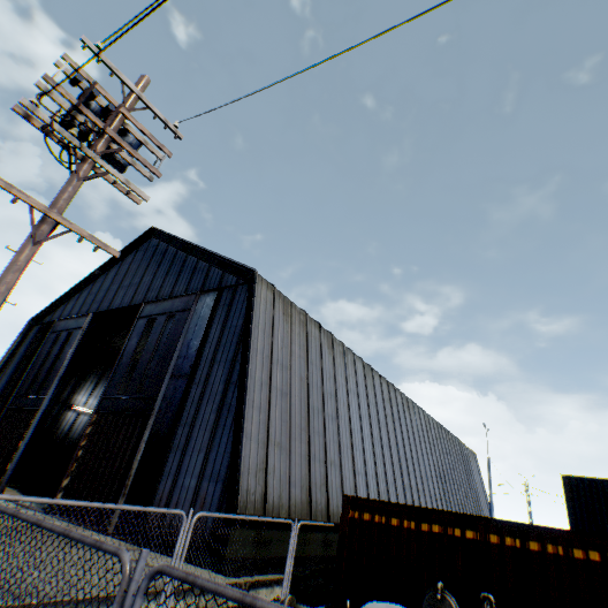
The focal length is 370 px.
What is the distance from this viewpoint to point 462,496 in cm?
3672

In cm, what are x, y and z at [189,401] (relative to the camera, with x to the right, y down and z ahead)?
(-476, 408, 1609)

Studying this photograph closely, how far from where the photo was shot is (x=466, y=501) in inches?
1485

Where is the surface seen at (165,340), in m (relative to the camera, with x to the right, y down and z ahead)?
(-6.94, 1.82, 19.26)

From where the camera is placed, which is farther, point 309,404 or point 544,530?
point 309,404

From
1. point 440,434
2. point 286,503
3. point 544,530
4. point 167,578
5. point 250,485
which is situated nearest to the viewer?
point 167,578

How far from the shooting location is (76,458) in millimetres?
18294

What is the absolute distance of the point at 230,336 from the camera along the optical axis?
16.6 metres

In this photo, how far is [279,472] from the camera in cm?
1429

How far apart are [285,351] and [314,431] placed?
12.8 feet

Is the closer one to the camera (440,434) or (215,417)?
(215,417)

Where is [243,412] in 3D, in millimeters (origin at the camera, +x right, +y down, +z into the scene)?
(-2123, 3902, 13621)

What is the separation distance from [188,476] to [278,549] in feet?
13.4

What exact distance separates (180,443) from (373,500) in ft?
26.1

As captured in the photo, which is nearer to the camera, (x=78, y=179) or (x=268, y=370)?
(x=78, y=179)

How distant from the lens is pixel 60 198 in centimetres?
631

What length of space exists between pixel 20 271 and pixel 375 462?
67.1 ft

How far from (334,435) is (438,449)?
68.0ft

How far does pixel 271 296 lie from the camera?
1781 cm

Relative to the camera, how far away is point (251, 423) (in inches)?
545

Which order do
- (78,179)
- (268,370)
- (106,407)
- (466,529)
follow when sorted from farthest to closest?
1. (106,407)
2. (268,370)
3. (466,529)
4. (78,179)

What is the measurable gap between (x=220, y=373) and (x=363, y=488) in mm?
10124

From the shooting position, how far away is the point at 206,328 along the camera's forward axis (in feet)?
57.6
